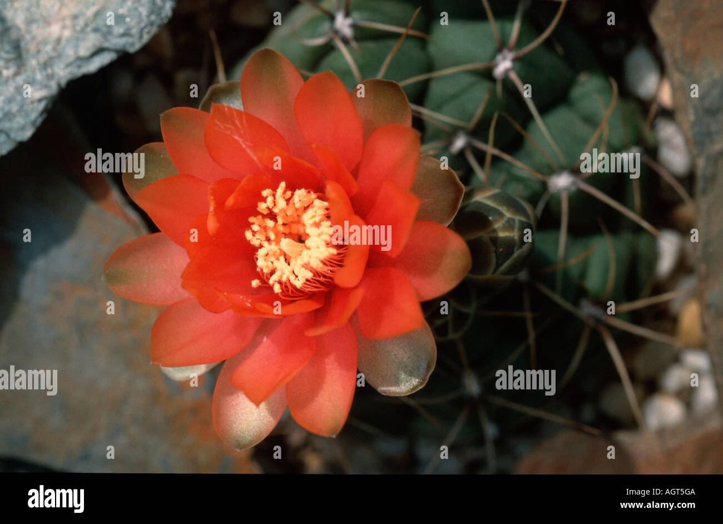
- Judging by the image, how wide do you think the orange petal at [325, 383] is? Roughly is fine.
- 8 millimetres.
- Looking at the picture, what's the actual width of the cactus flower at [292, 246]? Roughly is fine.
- 49 millimetres.
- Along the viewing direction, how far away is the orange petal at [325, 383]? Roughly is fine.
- 117 millimetres.
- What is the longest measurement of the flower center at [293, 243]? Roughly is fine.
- 16 millimetres.
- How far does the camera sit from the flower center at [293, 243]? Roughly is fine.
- 121 millimetres.
